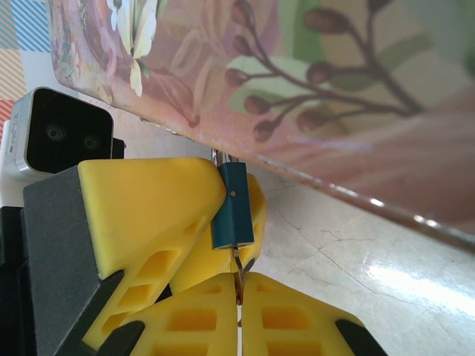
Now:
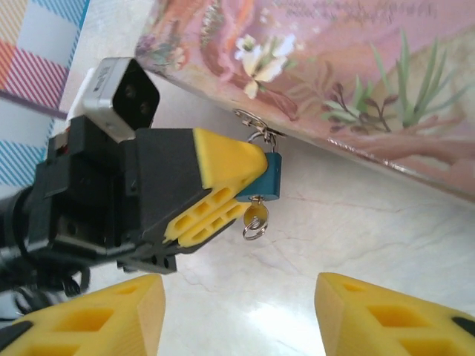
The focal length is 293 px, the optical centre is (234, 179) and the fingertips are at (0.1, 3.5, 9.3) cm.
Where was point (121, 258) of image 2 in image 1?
out of view
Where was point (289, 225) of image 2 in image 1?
[335, 222]
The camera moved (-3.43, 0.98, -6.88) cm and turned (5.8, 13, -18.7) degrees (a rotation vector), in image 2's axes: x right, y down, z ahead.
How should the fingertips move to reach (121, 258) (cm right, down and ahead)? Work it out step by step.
Match in image 1: out of view, so can't triangulate
Depth ≈ 14.0 cm
Right of the camera = (x - centre x) × depth / focal length = (121 - 234) × 14.0 / 293 = -5.4 cm
Down from the camera = (y - centre y) × depth / focal length = (258 - 179) × 14.0 / 293 = 3.8 cm
From the fingertips = (right, down, depth) - fingertips = (-5.4, 3.8, 14.0) - (0.1, 3.5, 9.3) = (-5.5, 0.3, 4.7) cm
Between the fingers? no
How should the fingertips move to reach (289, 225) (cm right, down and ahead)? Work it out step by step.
Match in image 1: (335, 222)
Lens distortion: small
Corrected for the turn = (335, 222) rotated by (-5.8, -13, 18.7) degrees = (244, 269)
Parallax in x = 244 - 289 = -45 px
Pixels from centre = 244 - 234 = 10 px
Depth = (focal length × move right - pixels from centre × move ahead) / parallax = (293 × (-3.43) - 10 × (-6.88)) / (-45) = (-1004.99 - (-68.8)) / (-45) = -936.19 / (-45) = 20.8 cm
Right of the camera = (x - centre x) × depth / focal length = (289 - 234) × 20.8 / 293 = 3.9 cm
Down from the camera = (y - centre y) × depth / focal length = (225 - 179) × 20.8 / 293 = 3.3 cm
From the fingertips = (right, down, depth) - fingertips = (3.9, 3.3, 20.8) - (0.1, 3.5, 9.3) = (3.8, -0.2, 11.5) cm
Between the fingers? no
